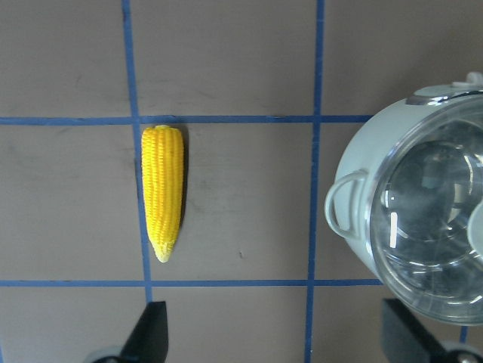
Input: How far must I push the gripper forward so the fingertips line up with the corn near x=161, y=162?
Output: about 279mm
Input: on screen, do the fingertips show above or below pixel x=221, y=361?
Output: above
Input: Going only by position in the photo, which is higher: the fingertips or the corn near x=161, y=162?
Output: the corn near x=161, y=162
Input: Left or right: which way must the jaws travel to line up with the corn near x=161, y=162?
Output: left
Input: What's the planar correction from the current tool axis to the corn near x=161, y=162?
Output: 114mm left; 54mm up
